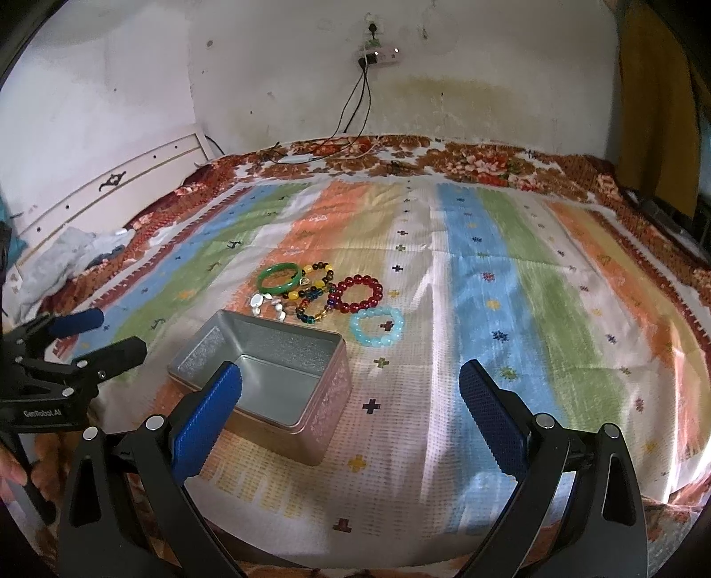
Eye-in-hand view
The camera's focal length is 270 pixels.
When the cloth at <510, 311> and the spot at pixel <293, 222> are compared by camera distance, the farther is the spot at pixel <293, 222>.
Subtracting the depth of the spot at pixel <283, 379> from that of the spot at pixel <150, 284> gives 17.5cm.
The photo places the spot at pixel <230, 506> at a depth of 15.4cm.
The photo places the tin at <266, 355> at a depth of 27.7cm.
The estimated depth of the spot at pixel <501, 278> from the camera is 37.6cm.
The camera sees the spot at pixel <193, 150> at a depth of 108.0cm.
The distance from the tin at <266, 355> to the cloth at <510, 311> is 31.1cm.
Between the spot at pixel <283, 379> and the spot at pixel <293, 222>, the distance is 40.4cm.
